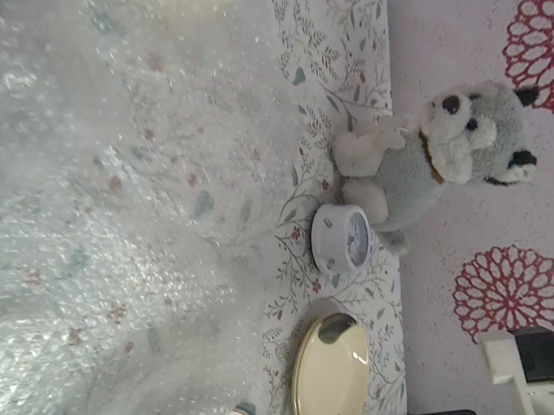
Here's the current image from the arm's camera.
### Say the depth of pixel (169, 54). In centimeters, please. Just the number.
35.3

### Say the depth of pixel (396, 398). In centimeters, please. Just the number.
71.0

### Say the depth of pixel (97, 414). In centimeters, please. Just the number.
28.6

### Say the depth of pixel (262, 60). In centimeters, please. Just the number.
44.5

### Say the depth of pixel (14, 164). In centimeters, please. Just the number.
25.8

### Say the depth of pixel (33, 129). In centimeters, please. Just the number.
26.8

